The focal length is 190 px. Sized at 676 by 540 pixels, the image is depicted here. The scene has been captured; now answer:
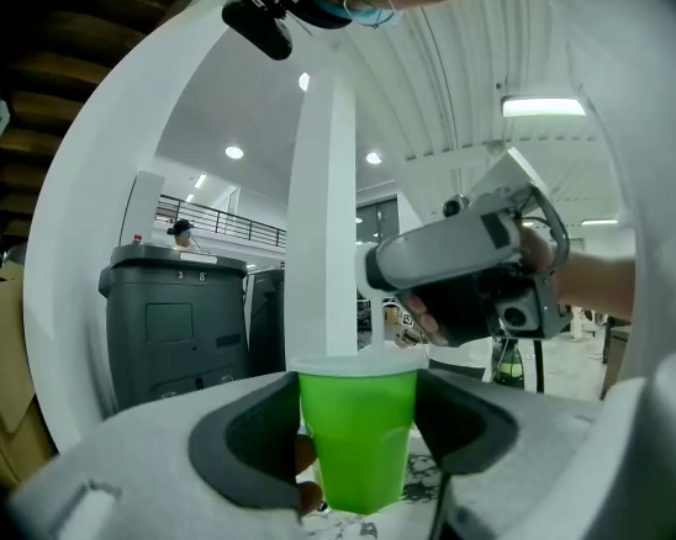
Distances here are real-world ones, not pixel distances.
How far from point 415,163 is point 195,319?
8.501 feet

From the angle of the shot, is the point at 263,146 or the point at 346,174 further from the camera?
the point at 263,146

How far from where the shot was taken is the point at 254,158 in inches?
171.17

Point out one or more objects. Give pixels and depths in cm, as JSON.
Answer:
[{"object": "cup", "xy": [357, 446], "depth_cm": 6.2}]

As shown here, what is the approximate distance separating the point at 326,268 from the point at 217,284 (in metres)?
0.422

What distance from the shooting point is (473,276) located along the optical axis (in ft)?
0.408

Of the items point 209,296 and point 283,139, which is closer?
point 209,296

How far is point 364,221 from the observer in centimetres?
581.5

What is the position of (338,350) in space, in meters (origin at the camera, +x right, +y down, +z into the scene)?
(-0.002, 0.304, 0.663)

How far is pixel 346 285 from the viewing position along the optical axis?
2.412 feet

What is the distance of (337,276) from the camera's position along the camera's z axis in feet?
2.291

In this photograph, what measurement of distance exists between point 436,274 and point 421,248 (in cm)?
1.4

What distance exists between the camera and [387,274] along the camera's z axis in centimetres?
8.2

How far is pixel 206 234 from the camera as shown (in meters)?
4.160

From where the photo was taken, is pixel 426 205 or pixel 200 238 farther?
pixel 200 238

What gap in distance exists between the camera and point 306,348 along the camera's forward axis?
0.681 metres

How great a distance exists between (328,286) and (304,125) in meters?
0.868

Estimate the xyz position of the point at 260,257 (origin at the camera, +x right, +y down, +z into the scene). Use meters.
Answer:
(-2.149, -0.375, 5.082)
